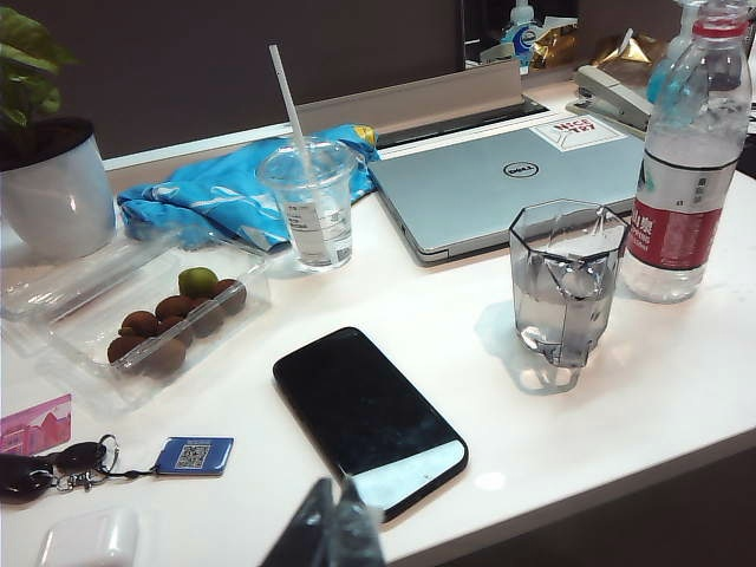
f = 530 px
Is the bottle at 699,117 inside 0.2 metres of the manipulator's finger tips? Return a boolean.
False
